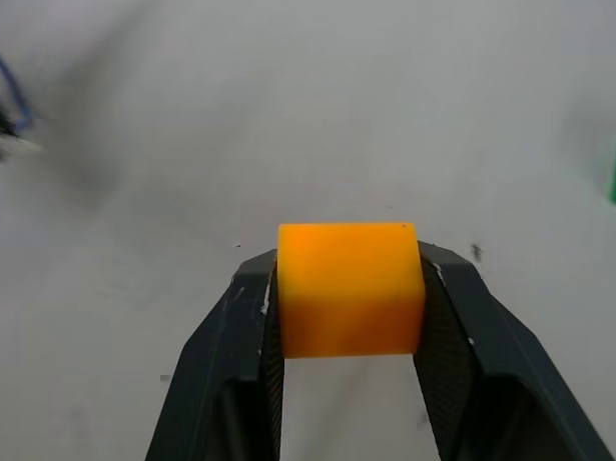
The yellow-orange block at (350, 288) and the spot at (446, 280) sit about 1.7 centimeters from each other.
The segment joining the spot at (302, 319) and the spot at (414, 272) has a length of 2.4 centimeters.
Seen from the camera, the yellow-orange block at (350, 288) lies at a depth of 7.4 centimeters.
